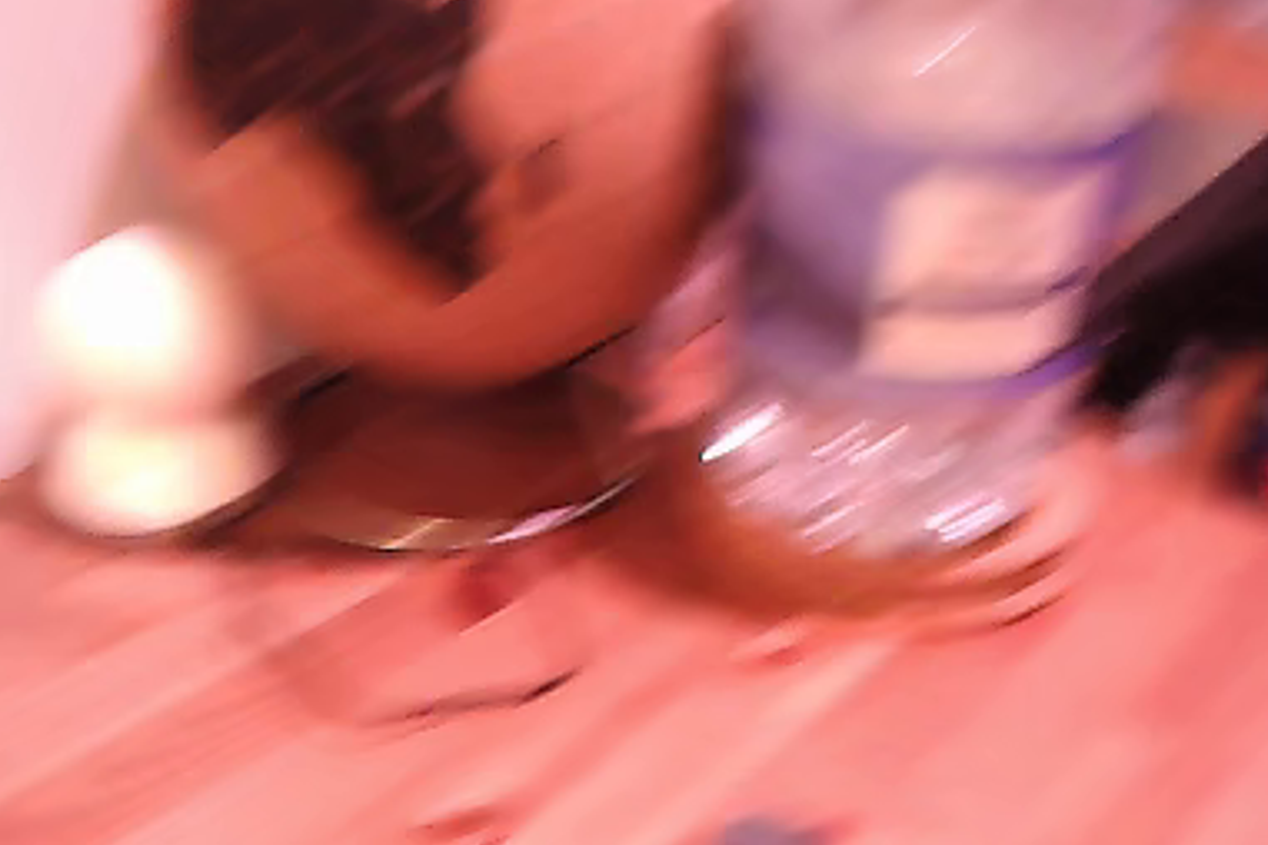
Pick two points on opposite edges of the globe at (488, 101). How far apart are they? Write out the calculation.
True span ~ 20.8 cm
Endpoints: (158, 101), (730, 101)
Span in pixels = 730 - 158 = 572 px
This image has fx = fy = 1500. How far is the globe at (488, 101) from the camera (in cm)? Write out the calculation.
Distance = focal length * true span / span in pixels = 1500 * 20.8 / 572 = 54.5 cm
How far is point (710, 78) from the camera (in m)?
0.557
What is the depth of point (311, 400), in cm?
72.9
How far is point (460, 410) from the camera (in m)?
0.737
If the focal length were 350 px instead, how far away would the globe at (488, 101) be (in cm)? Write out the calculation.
Distance = focal length * true span / span in pixels = 350 * 20.8 / 572 = 12.7 cm
